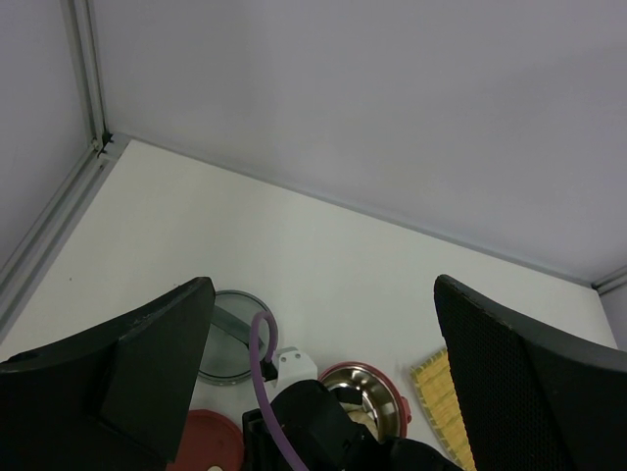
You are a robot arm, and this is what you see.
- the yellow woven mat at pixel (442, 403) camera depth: 62 centimetres
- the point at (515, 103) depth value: 59 centimetres
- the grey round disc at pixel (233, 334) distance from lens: 52 centimetres
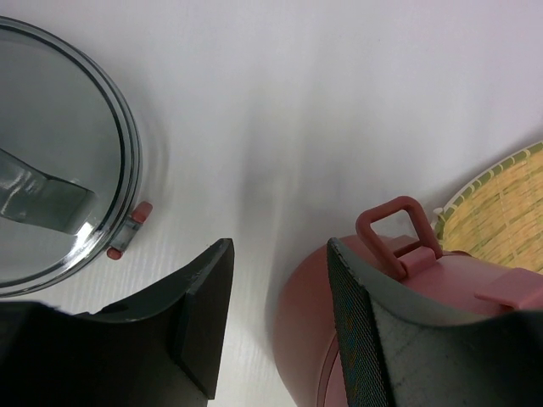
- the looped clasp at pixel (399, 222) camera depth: 29 centimetres
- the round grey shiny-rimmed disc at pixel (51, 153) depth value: 17 centimetres
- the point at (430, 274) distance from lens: 15 centimetres
